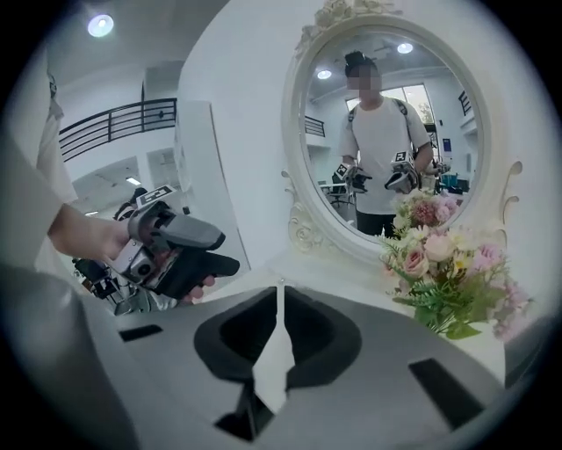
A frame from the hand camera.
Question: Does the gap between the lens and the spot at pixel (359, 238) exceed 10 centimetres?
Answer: Yes.

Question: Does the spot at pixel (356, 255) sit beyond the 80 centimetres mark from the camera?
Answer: No.

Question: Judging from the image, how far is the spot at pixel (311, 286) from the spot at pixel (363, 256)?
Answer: 16.2 centimetres

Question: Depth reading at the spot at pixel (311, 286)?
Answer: Estimated at 34.5 centimetres.

